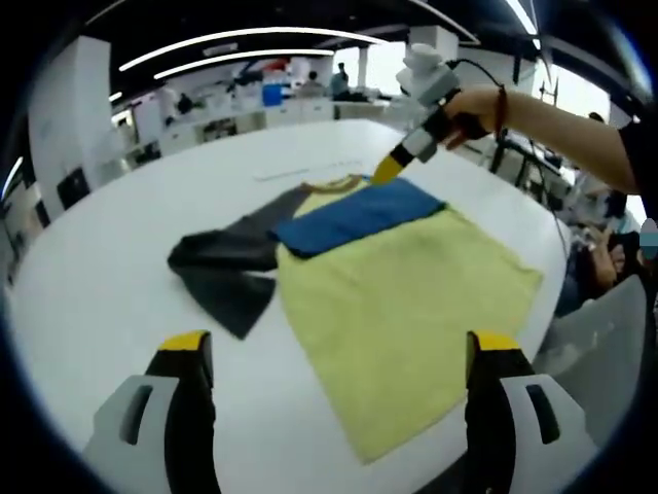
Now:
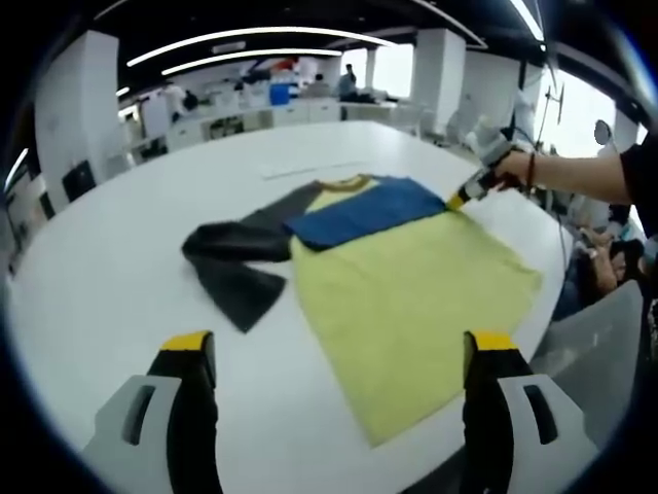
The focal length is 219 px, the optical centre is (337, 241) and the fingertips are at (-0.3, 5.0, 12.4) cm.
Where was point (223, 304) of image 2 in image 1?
[212, 314]
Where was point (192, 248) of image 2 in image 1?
[178, 260]
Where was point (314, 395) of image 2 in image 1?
[302, 408]
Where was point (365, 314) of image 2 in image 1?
[354, 323]
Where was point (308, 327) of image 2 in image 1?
[295, 339]
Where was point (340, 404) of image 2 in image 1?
[329, 418]
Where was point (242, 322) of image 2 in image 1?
[233, 331]
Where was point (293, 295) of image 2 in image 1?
[280, 306]
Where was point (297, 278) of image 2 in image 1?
[284, 288]
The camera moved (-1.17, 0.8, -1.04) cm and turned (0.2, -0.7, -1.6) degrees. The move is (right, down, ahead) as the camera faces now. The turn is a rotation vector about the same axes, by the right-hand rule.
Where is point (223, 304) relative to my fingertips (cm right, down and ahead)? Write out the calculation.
Match in image 1: (212, 314)
Lens distortion: too large to triangulate
Estimated depth ≈ 21.1 cm
Right of the camera ≈ -12.5 cm
Down from the camera ≈ 6.8 cm
Offset = (right, down, depth) - fingertips = (-12.5, 6.8, 21.1) - (-0.3, 5.0, 12.4) = (-12.2, 1.8, 8.7) cm
Between the fingers? no
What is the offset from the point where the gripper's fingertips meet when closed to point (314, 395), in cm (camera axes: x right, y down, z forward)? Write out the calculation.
Match in image 1: (302, 408)
Lens distortion: too large to triangulate
Estimated depth ≈ 15.3 cm
Right of the camera ≈ -2.0 cm
Down from the camera ≈ 13.1 cm
Offset = (right, down, depth) - fingertips = (-2.0, 13.1, 15.3) - (-0.3, 5.0, 12.4) = (-1.7, 8.1, 2.9) cm
Between the fingers? no
